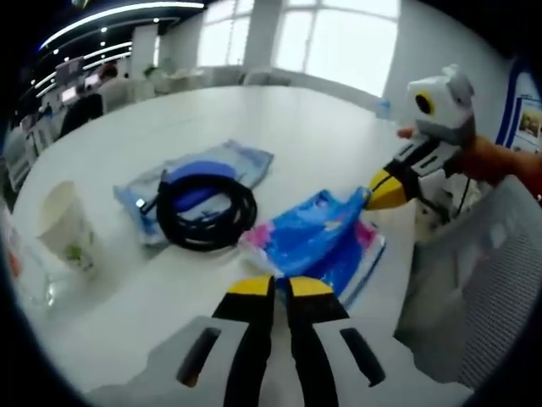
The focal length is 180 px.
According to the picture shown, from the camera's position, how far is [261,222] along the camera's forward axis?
19.6 cm

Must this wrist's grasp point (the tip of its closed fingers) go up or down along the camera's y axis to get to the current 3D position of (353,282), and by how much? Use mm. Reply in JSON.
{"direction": "down", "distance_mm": 27}

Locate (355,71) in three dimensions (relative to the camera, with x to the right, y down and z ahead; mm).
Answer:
(960, -1590, 1664)

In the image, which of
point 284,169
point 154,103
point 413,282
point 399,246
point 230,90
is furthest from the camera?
point 230,90

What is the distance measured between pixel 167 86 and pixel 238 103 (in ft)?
9.737

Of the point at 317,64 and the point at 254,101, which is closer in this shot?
the point at 254,101

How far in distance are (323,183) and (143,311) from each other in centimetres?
28.4

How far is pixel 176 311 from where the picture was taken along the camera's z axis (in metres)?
0.106

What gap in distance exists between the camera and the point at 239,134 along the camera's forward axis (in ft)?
1.234

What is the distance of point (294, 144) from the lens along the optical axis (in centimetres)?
37.6

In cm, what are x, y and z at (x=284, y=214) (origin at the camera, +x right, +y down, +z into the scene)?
(0.7, 1.4, 17.9)

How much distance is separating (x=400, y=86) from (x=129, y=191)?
2.426 metres

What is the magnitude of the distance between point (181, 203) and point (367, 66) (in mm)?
2428

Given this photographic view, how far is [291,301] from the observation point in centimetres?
7.7

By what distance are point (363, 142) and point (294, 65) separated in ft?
7.752

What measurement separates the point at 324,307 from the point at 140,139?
46.4 cm

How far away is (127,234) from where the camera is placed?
14.4 centimetres

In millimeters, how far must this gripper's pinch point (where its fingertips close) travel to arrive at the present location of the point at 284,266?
8

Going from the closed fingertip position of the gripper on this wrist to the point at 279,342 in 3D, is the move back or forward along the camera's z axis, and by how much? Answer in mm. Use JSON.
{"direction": "back", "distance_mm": 20}

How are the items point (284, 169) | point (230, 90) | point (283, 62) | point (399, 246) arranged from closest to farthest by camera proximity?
point (399, 246) < point (284, 169) < point (230, 90) < point (283, 62)

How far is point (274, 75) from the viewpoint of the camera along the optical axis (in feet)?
7.494

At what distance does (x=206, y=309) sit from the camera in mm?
115

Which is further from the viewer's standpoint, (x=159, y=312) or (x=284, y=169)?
(x=284, y=169)

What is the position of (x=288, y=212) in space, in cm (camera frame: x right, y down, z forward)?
(1.0, 1.3, 18.1)

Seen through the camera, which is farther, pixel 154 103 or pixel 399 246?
pixel 154 103

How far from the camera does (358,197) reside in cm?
17.5

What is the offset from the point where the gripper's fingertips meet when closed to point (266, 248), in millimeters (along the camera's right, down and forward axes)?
(-7, -10, 19)
